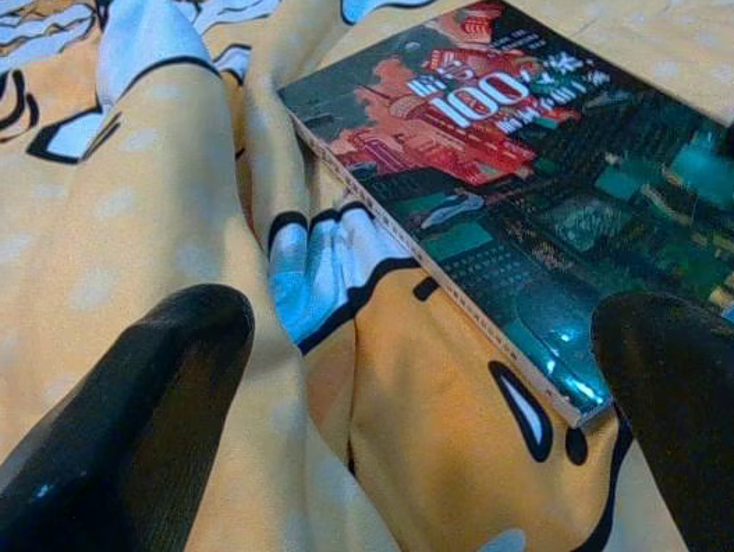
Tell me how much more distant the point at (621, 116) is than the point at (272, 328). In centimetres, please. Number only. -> 9.1
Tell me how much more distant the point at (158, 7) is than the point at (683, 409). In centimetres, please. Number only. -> 17.7
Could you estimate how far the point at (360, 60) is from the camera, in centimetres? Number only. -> 29.5
